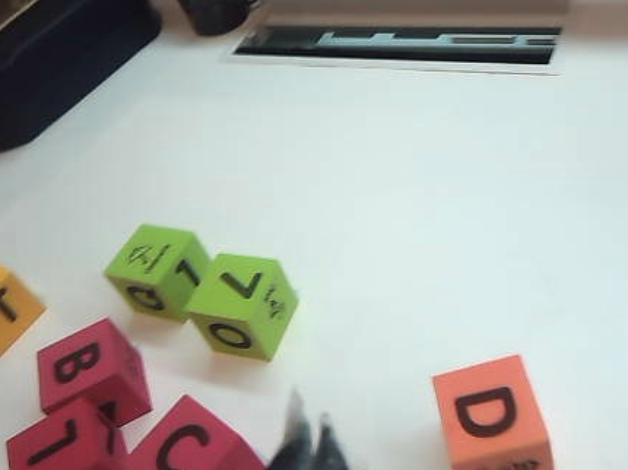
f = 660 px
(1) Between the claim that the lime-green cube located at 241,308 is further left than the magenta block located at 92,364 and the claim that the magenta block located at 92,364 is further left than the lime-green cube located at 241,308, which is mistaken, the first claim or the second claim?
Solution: the first claim
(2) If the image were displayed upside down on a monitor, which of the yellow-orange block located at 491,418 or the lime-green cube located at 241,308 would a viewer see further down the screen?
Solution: the lime-green cube
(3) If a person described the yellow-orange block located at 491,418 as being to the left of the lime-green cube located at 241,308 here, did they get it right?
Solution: no
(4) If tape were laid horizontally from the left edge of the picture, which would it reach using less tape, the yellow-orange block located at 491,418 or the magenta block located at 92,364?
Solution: the magenta block
